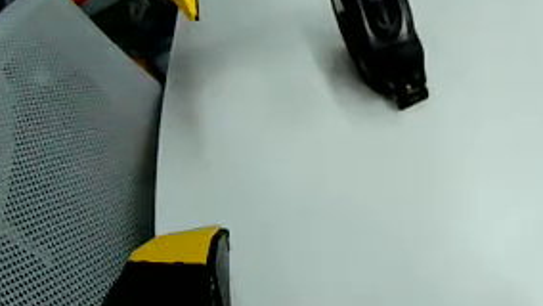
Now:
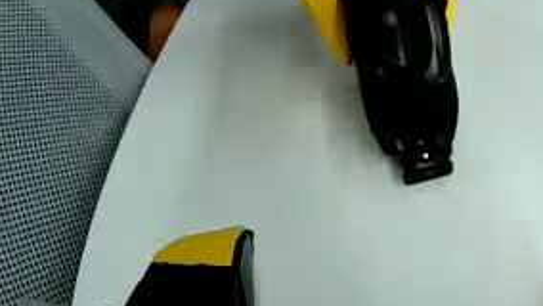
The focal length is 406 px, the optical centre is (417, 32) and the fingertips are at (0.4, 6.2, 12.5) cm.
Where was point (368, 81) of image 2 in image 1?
[358, 49]
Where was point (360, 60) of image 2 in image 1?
[349, 37]
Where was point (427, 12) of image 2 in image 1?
out of view
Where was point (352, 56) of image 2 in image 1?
[346, 33]
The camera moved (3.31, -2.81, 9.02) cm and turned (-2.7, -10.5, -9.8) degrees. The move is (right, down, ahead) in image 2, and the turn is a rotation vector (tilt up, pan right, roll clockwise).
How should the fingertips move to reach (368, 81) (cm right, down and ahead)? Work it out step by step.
In image 1: (358, 49)
Lens distortion: small
Without the rotation = (358, 49) rotated by (2.7, 10.5, 9.8) degrees = (432, 26)
Disparity in x = 432 - 368 = 64 px
Pixels from centre = 432 - 417 = 15 px
Depth = (focal length * move right - pixels from centre * move ahead) / disparity = (406 * 3.31 - 15 * 9.02) / 64 = (1343.86 - 135.3) / 64 = 1208.56 / 64 = 18.9 cm
Right of the camera = (x - centre x) * depth / focal length = (368 - 417) * 18.9 / 406 = -2.3 cm
Down from the camera = (y - centre y) * depth / focal length = (81 - 32) * 18.9 / 406 = 2.3 cm
From the fingertips = (right, down, depth) - fingertips = (-2.3, 2.3, 18.9) - (0.4, 6.2, 12.5) = (-2.7, -3.9, 6.4) cm
Would closing now pinch that exact spot? no
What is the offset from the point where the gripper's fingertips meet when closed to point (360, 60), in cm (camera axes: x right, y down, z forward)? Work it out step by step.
In image 1: (349, 37)
Lens distortion: small
Without the rotation = (349, 37) rotated by (2.7, 10.5, 9.8) degrees = (425, 13)
Disparity in x = 425 - 360 = 65 px
Pixels from centre = 425 - 417 = 8 px
Depth = (focal length * move right - pixels from centre * move ahead) / disparity = (406 * 3.31 - 8 * 9.02) / 65 = (1343.86 - 72.16) / 65 = 1271.7 / 65 = 19.6 cm
Right of the camera = (x - centre x) * depth / focal length = (360 - 417) * 19.6 / 406 = -2.8 cm
Down from the camera = (y - centre y) * depth / focal length = (60 - 32) * 19.6 / 406 = 1.4 cm
From the fingertips = (right, down, depth) - fingertips = (-2.8, 1.4, 19.6) - (0.4, 6.2, 12.5) = (-3.2, -4.8, 7.1) cm
Would closing now pinch that exact spot? no
